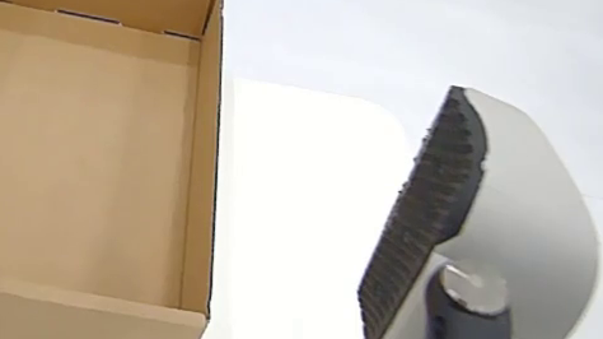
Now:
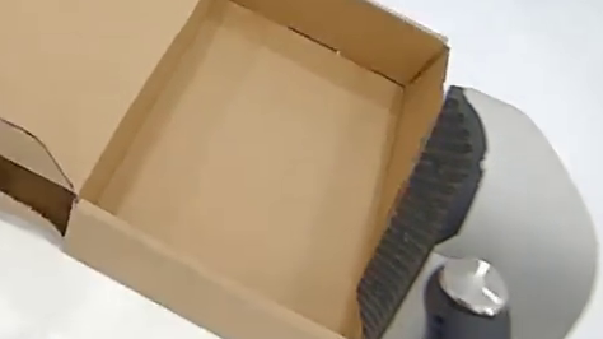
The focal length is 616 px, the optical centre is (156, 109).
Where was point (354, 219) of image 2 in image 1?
[160, 180]
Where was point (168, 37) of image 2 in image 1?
out of view
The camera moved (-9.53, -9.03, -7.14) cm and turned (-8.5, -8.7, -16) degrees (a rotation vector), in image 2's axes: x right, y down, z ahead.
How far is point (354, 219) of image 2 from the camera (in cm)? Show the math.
Same point in image 1: (160, 180)
Lens distortion: small
Corrected for the turn = (160, 180) rotated by (8.5, 8.7, 16) degrees = (246, 101)
Shift in y = 101 − 219 = -118 px
Pixels from centre = 101 − 109 = -8 px
Depth = (focal length × move down − pixels from centre × move ahead) ÷ shift = (616 × (-9.03) − (-8) × (-7.14)) ÷ (-118) = (-5562.48 − 57.12) ÷ (-118) = -5619.6 ÷ (-118) = 47.6 cm
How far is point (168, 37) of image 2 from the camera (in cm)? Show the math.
Same point in image 1: out of view, so can't triangulate
Depth by eye ≈ 45.2 cm
